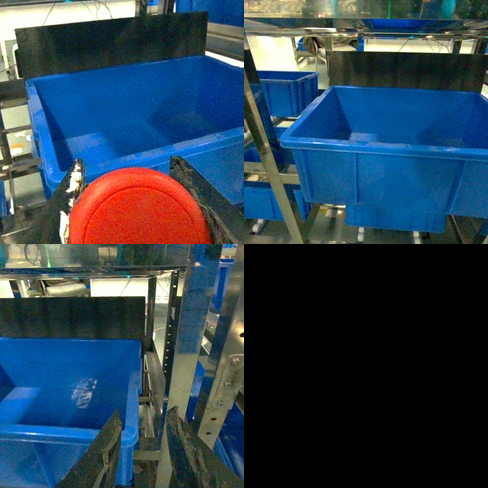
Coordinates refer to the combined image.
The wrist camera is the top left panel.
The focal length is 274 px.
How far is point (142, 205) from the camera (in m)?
0.07
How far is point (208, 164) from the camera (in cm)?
38.2
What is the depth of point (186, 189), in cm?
7.5
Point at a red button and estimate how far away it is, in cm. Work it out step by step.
Location: (139, 220)
Opposite edges: (69, 213), (201, 213)
Size in the image = 201 - 69 = 132 px
True size ≈ 3.4 cm
Distance from the camera = focal length · true size / size in the image = 274 · 3.4 / 132 = 7.1 cm
